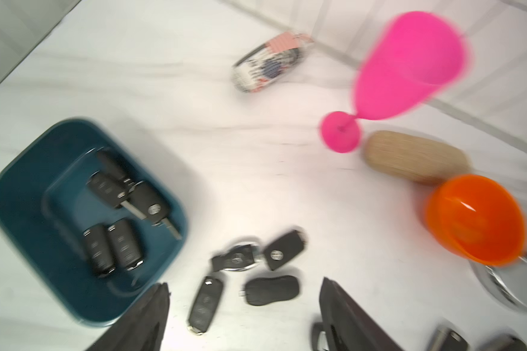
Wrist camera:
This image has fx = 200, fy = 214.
Can you tell me whether the orange bowl near (x=475, y=217) or the black VW car key near (x=127, y=251) is farther from the gripper's fingertips?
A. the orange bowl B. the black VW car key
Answer:
A. the orange bowl
To get to the black three-button flip-key fob near (x=285, y=248), must the orange bowl near (x=475, y=217) move right or left in the picture?
A. right B. left
Answer:
B. left
